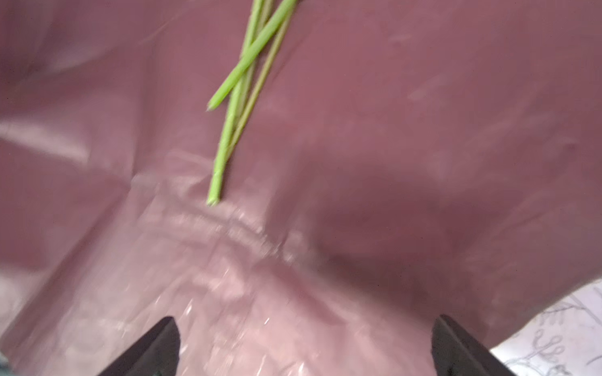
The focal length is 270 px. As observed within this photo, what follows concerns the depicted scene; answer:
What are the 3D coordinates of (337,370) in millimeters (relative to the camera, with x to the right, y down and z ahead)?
(22, 103, 167)

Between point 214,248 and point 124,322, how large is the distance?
0.255ft

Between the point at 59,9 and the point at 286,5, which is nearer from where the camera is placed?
the point at 286,5

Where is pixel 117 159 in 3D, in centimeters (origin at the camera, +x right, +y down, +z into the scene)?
(-12.5, -1.9, 18.7)

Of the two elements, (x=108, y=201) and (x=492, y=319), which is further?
(x=108, y=201)

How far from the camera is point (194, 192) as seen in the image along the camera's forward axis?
180mm

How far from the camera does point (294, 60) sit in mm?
173

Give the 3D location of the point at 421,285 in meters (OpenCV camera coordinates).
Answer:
(0.072, 0.054, 0.162)

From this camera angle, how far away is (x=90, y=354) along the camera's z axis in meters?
0.188

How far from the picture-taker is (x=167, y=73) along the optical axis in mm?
184

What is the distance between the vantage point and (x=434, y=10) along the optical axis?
16.3 cm

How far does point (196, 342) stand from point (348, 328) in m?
0.097

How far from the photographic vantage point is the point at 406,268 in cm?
16.3

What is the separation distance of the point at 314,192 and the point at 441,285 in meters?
0.091

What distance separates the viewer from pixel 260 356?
173 millimetres

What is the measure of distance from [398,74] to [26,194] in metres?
0.265

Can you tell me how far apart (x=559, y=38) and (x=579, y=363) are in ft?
0.574

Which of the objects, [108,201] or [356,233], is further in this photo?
[108,201]

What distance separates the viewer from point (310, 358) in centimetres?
17.0

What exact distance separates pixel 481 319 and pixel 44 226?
28.9 centimetres

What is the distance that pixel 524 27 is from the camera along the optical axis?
0.514 ft
